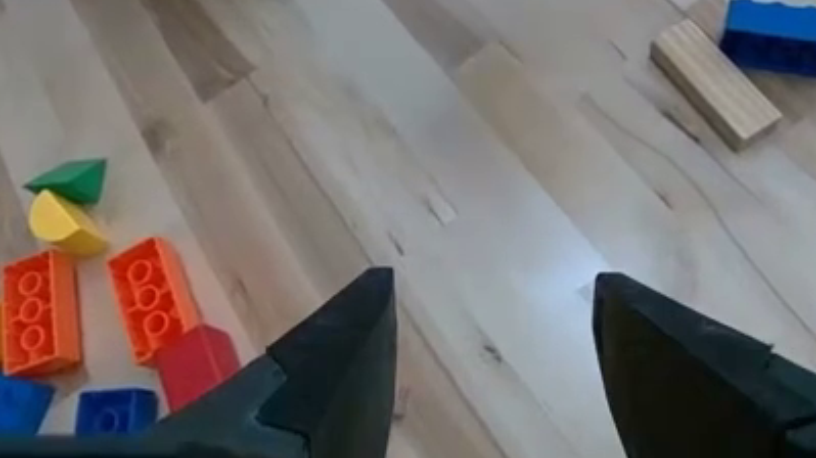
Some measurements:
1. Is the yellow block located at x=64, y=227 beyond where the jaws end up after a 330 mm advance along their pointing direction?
No
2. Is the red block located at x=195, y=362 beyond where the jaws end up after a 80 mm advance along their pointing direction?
Yes
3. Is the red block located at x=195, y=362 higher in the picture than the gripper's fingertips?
No.
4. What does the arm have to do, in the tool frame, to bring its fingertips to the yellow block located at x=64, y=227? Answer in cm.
It's 21.7 cm to the left, 9.6 cm down and 24.0 cm forward in the gripper's frame.
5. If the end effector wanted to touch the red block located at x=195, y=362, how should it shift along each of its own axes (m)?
The TCP reaches the red block located at x=195, y=362 after a tool-frame translation of 0.128 m to the left, 0.140 m down and 0.177 m forward.
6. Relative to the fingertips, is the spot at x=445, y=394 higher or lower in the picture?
The spot at x=445, y=394 is lower in the picture.
